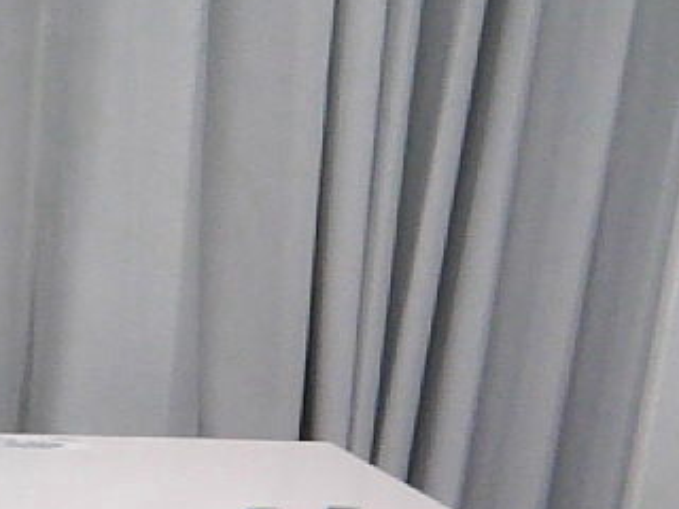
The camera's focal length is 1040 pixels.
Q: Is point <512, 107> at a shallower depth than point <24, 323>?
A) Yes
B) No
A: B)
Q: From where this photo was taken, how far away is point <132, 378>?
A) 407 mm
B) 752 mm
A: B)
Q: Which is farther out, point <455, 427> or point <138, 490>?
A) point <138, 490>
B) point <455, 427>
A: B)
